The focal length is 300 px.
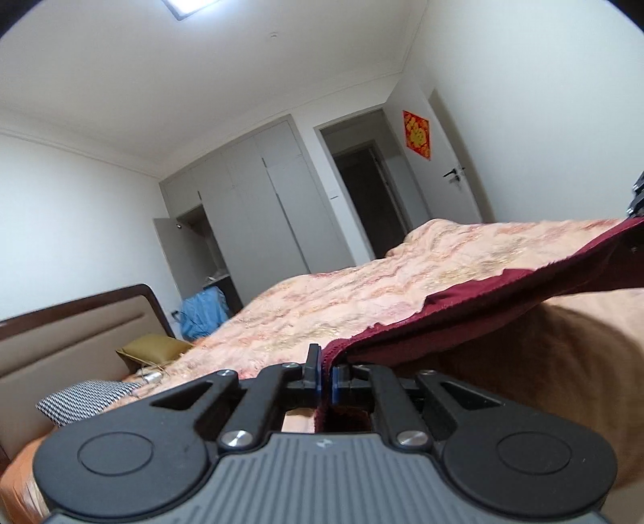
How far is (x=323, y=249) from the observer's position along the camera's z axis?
10.417 ft

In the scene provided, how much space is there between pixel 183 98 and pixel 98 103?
84.7 cm

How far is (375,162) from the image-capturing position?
14.950ft

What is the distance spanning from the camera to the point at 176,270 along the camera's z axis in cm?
298.2

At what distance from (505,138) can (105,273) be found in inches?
133.03

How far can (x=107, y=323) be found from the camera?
5.041 feet

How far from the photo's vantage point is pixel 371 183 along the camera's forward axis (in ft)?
15.153

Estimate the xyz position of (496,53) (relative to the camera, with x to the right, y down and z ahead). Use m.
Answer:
(1.211, -1.608, 1.385)

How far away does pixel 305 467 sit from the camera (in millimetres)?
52

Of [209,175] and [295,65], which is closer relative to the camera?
[295,65]

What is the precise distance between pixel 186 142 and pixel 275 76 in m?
1.294

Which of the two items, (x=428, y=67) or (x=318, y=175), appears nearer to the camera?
(x=428, y=67)

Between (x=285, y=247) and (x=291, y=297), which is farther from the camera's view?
(x=285, y=247)

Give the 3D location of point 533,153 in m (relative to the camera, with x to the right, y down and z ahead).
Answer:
(1.527, -0.926, 1.650)

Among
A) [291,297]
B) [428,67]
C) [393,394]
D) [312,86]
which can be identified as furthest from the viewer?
[312,86]

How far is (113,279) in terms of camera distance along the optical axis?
6.529ft

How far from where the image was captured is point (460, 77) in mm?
1952

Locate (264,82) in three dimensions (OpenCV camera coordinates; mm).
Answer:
(-619, -2006, 2515)

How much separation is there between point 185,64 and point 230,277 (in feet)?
7.756

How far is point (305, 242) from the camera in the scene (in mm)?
3171

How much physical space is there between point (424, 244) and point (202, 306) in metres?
2.179

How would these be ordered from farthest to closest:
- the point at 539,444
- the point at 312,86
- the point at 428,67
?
the point at 312,86 > the point at 428,67 > the point at 539,444

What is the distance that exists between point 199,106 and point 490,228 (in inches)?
110.32
